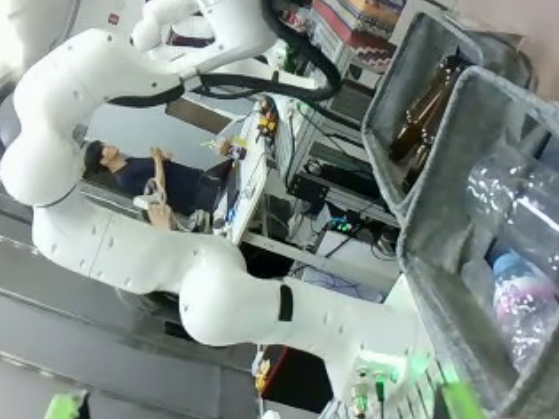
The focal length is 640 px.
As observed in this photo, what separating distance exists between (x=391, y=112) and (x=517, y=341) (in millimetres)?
551

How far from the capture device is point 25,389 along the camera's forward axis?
3.311 m

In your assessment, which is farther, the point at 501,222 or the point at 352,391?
the point at 352,391

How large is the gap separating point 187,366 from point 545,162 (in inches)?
143.42

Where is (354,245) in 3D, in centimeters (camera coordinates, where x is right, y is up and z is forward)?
(32.0, -15.6, 272.8)

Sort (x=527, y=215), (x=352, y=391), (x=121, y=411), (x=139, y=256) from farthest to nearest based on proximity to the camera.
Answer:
(x=121, y=411) > (x=352, y=391) > (x=139, y=256) > (x=527, y=215)

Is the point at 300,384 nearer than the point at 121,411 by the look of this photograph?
Yes

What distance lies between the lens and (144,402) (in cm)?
359.9

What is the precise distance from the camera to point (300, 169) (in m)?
2.551

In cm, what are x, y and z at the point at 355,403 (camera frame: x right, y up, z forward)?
(12.9, -32.4, 103.1)

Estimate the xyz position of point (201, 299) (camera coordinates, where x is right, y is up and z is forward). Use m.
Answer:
(-0.115, -0.132, 0.933)

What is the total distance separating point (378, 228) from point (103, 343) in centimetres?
208.0

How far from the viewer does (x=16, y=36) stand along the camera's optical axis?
412.6 centimetres

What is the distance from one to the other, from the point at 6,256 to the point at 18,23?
1.633 meters

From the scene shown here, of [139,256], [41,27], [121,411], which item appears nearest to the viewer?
[139,256]

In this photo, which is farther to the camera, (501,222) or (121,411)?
(121,411)

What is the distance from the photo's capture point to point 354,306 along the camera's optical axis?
1.045 metres

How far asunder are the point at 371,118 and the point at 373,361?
0.386 m

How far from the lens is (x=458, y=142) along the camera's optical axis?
25.04 inches

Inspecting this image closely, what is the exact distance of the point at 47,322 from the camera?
3.811 m

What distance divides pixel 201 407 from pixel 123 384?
495 mm

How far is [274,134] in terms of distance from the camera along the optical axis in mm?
2713

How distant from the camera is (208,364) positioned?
409.1cm
